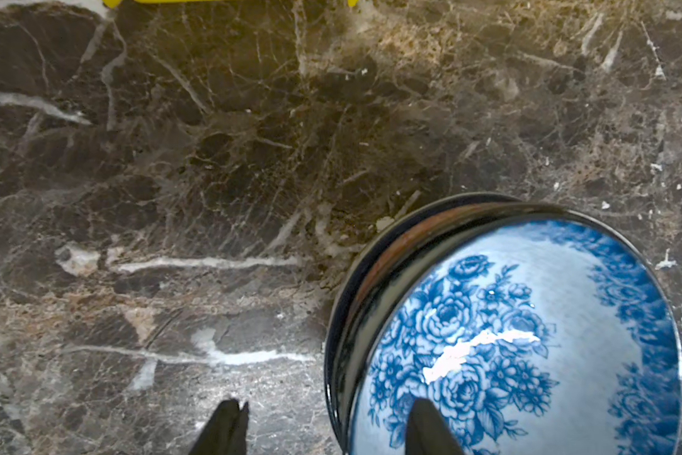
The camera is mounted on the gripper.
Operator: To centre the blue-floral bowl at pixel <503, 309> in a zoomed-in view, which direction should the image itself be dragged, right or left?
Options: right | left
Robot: left
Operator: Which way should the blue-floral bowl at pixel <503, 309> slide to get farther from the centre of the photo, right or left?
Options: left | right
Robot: right
